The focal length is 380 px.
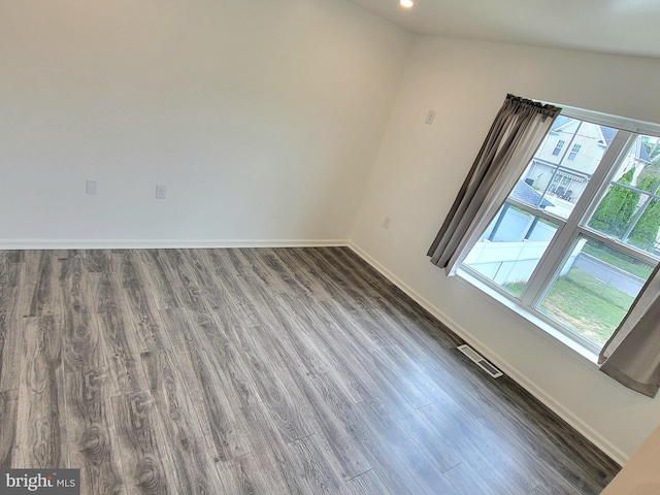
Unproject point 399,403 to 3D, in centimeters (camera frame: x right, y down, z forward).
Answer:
(43, 96, 236)

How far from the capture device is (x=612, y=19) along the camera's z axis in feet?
5.85

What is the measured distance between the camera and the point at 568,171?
2754mm

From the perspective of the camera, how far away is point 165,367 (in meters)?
2.16

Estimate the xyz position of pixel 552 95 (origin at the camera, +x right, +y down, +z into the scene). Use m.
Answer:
(1.55, -1.06, 2.68)

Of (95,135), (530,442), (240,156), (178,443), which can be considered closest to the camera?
(178,443)

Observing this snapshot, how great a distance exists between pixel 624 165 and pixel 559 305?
1.04m

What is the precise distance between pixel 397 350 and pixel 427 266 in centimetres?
99

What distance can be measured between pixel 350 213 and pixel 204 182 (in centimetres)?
166

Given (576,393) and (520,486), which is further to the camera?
(576,393)

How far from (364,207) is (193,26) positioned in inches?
92.2

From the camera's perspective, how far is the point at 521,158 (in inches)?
109

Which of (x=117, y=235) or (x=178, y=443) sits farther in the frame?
(x=117, y=235)

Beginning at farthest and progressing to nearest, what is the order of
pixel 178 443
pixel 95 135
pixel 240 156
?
pixel 240 156, pixel 95 135, pixel 178 443

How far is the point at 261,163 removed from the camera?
11.6 feet

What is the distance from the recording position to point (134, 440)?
5.66ft

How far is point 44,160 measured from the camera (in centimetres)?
273

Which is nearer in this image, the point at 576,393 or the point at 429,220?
the point at 576,393

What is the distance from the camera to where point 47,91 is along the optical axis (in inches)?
102

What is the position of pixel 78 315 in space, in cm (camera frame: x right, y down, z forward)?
(-156, 42, 238)

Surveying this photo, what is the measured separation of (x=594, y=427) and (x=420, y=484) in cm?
140

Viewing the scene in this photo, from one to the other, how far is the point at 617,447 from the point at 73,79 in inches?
167

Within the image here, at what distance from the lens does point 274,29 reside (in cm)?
307
